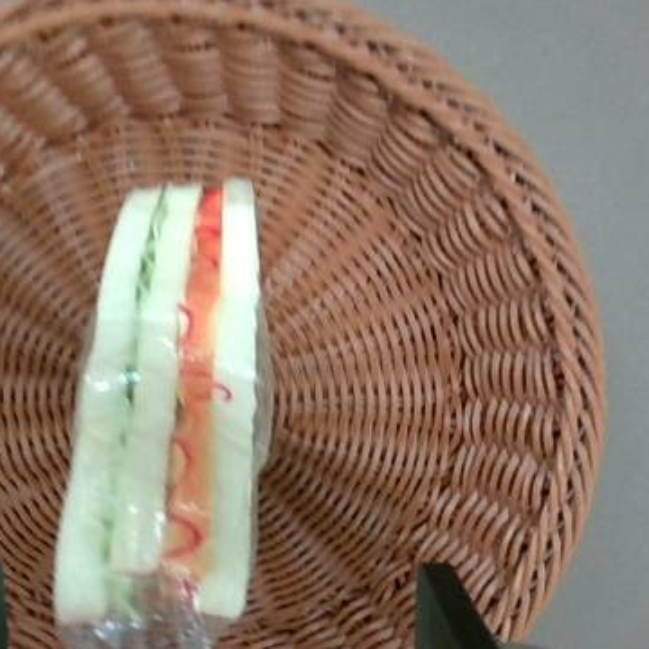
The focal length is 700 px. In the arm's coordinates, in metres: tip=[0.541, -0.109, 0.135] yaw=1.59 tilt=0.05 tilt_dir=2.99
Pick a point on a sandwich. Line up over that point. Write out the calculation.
Sandwich: at (164, 422)
Where the gripper would land: (219, 550)
Gap right in the image: about -0.015 m
Gap up in the image: about 0.028 m
Image right, in the arm's axes = (cos(yaw), sin(yaw)) = (cos(1.59), sin(1.59)) = (-0.019, 1.000)
Image up, in the arm's axes = (-sin(yaw), cos(yaw)) = (-1.000, -0.019)
Move = gap right * image right + gap up * image up = -0.015 * (-0.019, 1.000) + 0.028 * (-1.000, -0.019) = (-0.028, -0.016) m
Target = tip + move = (0.541, -0.109) + (-0.028, -0.016) = (0.513, -0.125) m
Distance to move = sqrt((-0.028)^2 + (-0.016)^2) = 0.032 m
Lined up before the move (within 0.02 m)? 0.032 >= 0.02, so no
